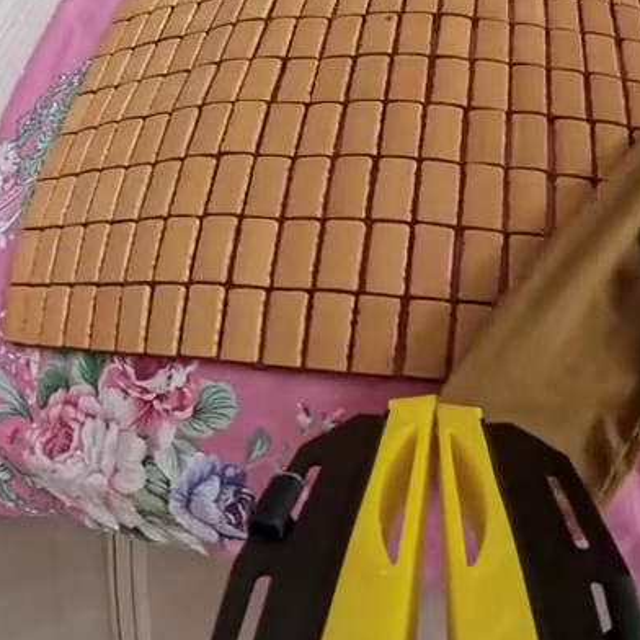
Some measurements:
Check which of pixel (631, 296) and pixel (95, 629) is farther from the camera. -> pixel (95, 629)
What is the depth value of pixel (400, 294)? -> 25.5 centimetres
Please determine how far apart pixel (482, 31) and pixel (400, 294) are. -> 21.1 centimetres
What's the camera depth reading for pixel (400, 231)? -> 26.4 centimetres
